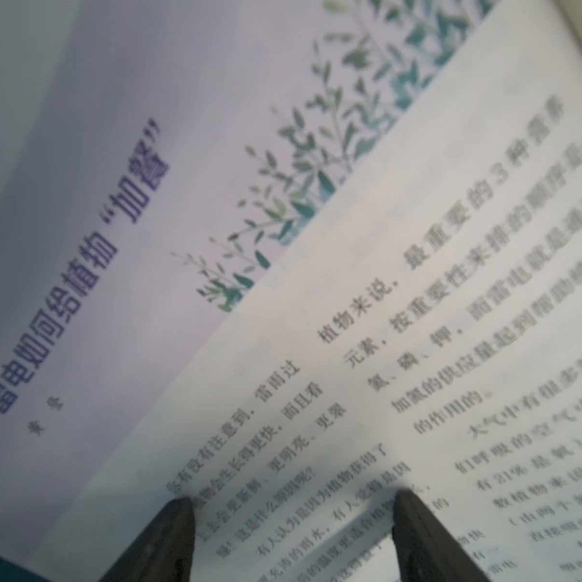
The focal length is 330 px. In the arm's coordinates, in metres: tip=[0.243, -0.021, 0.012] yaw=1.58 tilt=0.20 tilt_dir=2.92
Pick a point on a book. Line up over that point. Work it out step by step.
Book: pixel (458, 322)
Going straight down, the gripper lands at: (297, 484)
Error right in the image ~ 0.035 m
Error up in the image ~ 0.051 m
Image right, in the arm's axes = (cos(yaw), sin(yaw)) = (cos(1.58), sin(1.58)) = (-0.009, 1.000)
Image up, in the arm's axes = (-sin(yaw), cos(yaw)) = (-1.000, -0.009)
Move = error right * image right + error up * image up = 0.035 * (-0.009, 1.000) + 0.051 * (-1.000, -0.009) = (-0.051, 0.035) m
Target = tip + move = (0.243, -0.021) + (-0.051, 0.035) = (0.192, 0.014) m
Distance to move = sqrt((-0.051)**2 + 0.035**2) = 0.062 m
Lined up already (within 0.02 m)? 0.062 >= 0.02, so no
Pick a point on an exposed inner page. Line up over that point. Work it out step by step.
Exposed inner page: pixel (487, 344)
Going straight down, the gripper lands at: (297, 484)
Error right in the image ~ 0.042 m
Error up in the image ~ 0.046 m
Image right, in the arm's axes = (cos(yaw), sin(yaw)) = (cos(1.58), sin(1.58)) = (-0.009, 1.000)
Image up, in the arm's axes = (-sin(yaw), cos(yaw)) = (-1.000, -0.009)
Move = error right * image right + error up * image up = 0.042 * (-0.009, 1.000) + 0.046 * (-1.000, -0.009) = (-0.046, 0.042) m
Target = tip + move = (0.243, -0.021) + (-0.046, 0.042) = (0.197, 0.021) m
Distance to move = sqrt((-0.046)**2 + 0.042**2) = 0.062 m
Lined up already (within 0.02 m)? 0.062 >= 0.02, so no
